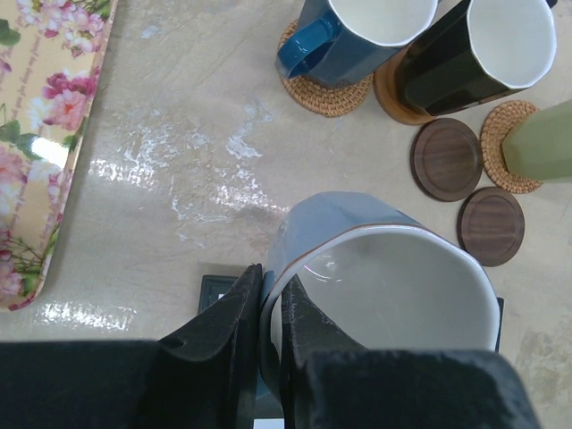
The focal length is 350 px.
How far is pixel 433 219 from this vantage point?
0.373 metres

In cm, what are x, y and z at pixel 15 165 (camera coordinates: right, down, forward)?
(-21.5, -4.0, 26.8)

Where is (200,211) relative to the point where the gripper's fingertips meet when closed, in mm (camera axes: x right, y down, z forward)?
(-73, -30, 161)

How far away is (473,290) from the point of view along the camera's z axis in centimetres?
11.8

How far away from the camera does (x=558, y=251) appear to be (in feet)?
1.378

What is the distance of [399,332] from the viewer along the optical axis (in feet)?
0.507

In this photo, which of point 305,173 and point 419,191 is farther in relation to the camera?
point 419,191

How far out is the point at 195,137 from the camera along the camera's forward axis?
308 mm

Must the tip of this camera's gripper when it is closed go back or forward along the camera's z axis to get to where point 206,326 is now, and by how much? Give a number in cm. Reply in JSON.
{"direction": "back", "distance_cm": 6.5}

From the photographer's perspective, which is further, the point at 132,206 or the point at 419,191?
the point at 419,191

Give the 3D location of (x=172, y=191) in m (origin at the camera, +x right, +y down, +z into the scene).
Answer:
(-0.104, -0.022, 0.303)

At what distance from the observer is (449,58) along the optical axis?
0.867ft

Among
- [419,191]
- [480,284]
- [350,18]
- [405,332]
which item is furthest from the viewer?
[419,191]

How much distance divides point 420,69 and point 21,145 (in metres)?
0.331

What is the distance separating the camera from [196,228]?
309 mm

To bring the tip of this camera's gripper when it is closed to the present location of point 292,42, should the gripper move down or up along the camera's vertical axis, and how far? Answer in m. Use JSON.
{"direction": "up", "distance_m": 0.136}

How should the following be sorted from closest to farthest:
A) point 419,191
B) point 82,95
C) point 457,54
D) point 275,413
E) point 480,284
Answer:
point 480,284, point 457,54, point 82,95, point 275,413, point 419,191

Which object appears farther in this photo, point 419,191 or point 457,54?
point 419,191

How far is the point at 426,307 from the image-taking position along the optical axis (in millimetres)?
144

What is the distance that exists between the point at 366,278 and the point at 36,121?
0.279 meters

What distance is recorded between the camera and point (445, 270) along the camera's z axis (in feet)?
0.414

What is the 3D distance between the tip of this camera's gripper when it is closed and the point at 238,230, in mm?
175

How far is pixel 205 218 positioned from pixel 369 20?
0.201 m

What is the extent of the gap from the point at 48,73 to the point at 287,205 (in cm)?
22.2

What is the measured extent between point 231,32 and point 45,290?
0.892ft

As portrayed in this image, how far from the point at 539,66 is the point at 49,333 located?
1.440 feet

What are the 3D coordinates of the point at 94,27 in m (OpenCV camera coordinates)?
(-0.163, -0.156, 0.284)
